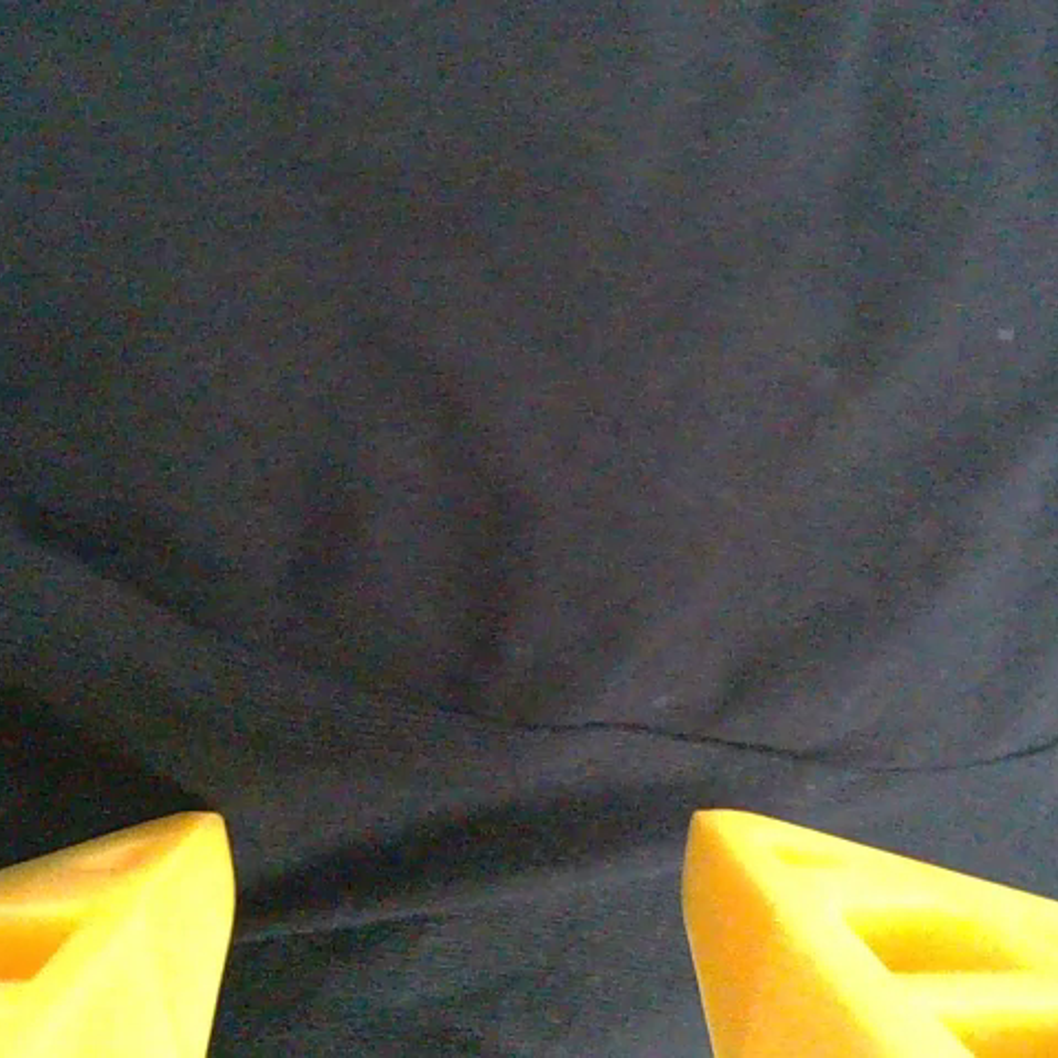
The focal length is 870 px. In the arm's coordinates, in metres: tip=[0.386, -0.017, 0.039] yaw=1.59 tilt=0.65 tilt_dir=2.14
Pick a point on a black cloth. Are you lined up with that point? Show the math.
Black cloth: at (455, 446)
Where the gripper would land if lowered straight down: (386, 804)
Error right in the picture ≈ 0.009 m
Error up in the picture ≈ 0.044 m
Picture right, in the arm's axes = (cos(yaw), sin(yaw)) = (cos(1.59), sin(1.59)) = (-0.019, 1.000)
Picture up, in the arm's axes = (-sin(yaw), cos(yaw)) = (-1.000, -0.019)
Move = error right × picture right + error up × picture up = 0.009 × (-0.019, 1.000) + 0.044 × (-1.000, -0.019) = (-0.044, 0.008) m
Goal = tip + move = (0.386, -0.017) + (-0.044, 0.008) = (0.342, -0.009) m
Length of the move = √((-0.044)² + 0.008²) = 0.045 m
Lined up (within 0.02 m)? 0.045 ≥ 0.02, so no
